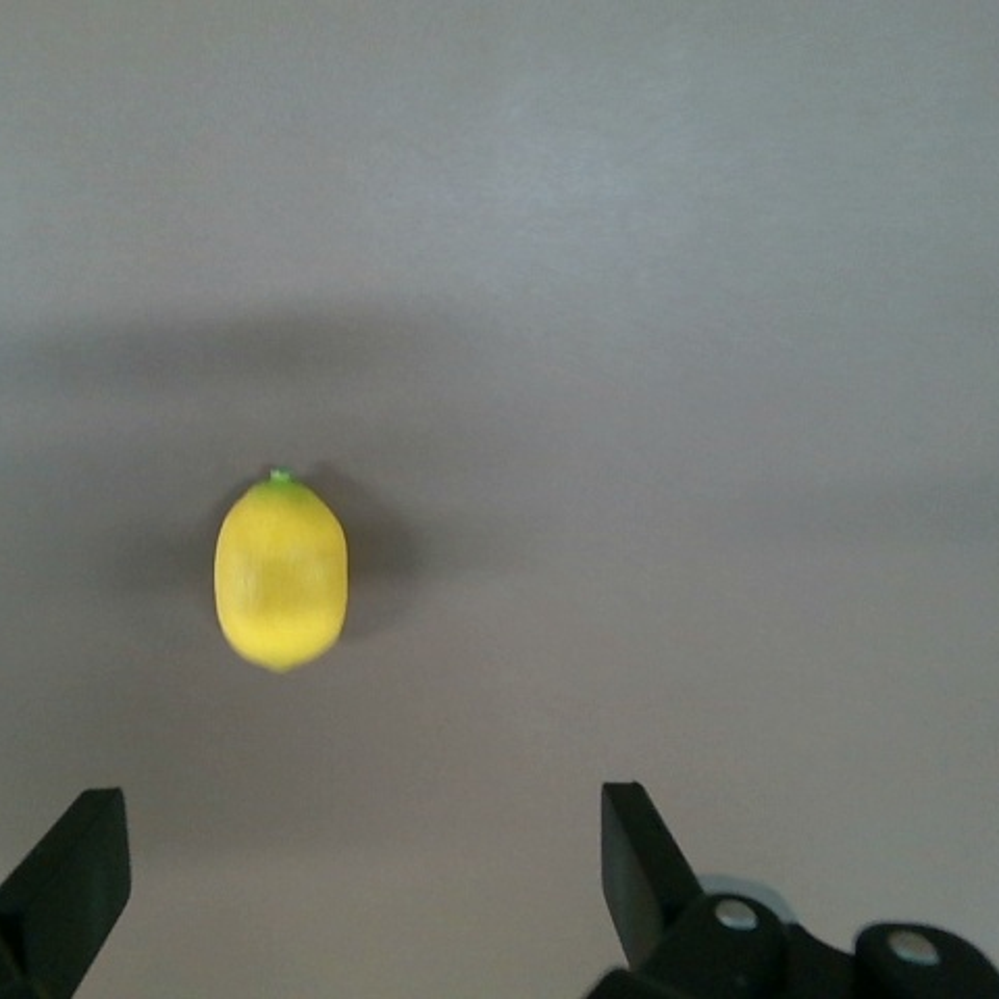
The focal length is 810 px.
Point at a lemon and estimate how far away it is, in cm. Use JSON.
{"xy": [282, 562], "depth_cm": 35.6}
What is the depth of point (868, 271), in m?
0.360
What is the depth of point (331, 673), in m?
0.422
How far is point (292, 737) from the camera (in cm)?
43.3
